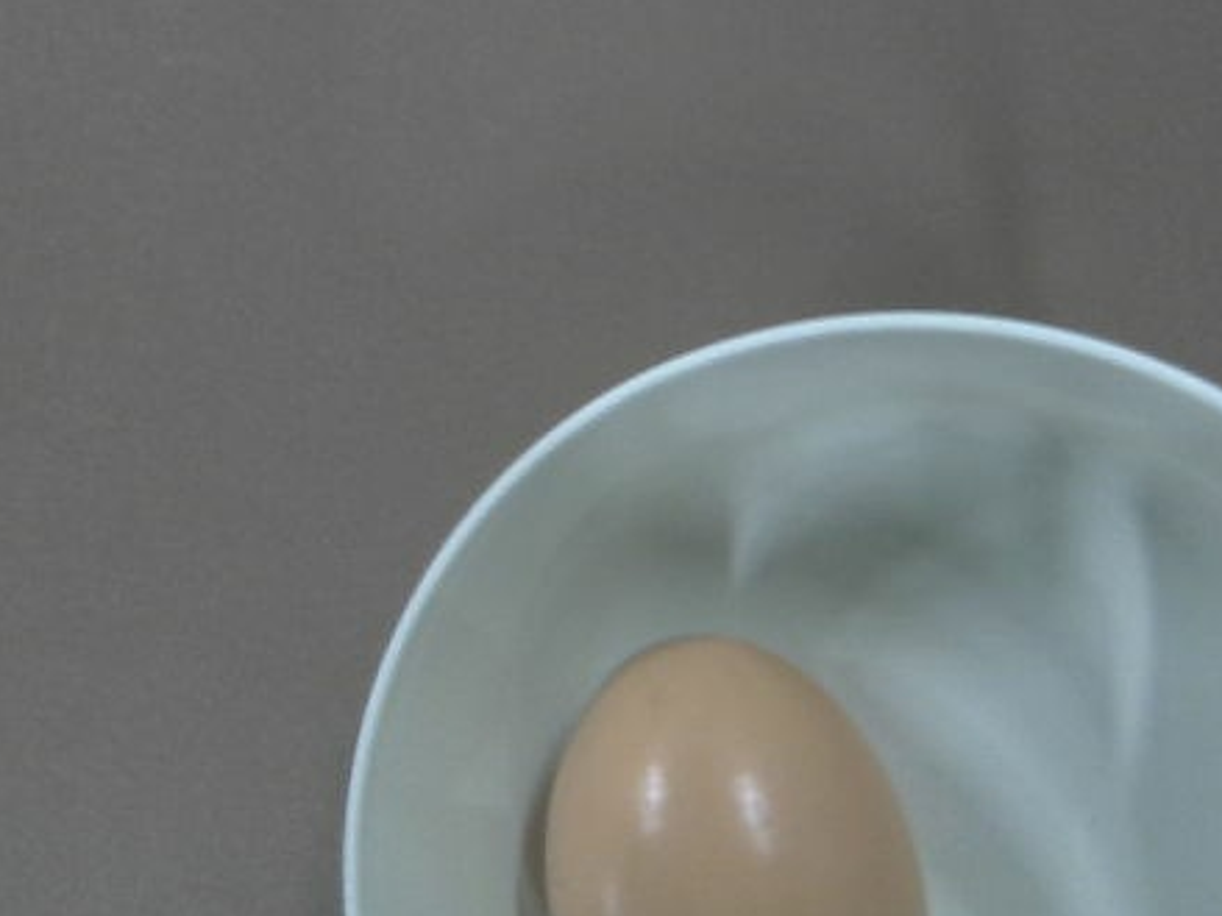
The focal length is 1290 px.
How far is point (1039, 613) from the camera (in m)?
0.16
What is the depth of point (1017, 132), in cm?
17.4
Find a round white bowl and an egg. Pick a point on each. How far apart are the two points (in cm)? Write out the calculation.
Round white bowl: pixel (981, 332), depth: about 15.5 cm
Egg: pixel (736, 814), depth: about 14.8 cm
Gap across the image: about 6.2 cm
Depth gap = 15.5 - 14.8 = 0.7 cm
Total distance = sqrt(gap across the image^2 + depth gap^2) = sqrt(6.2^2 + 0.7^2) = 6.2 cm
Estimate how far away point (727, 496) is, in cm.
16.2
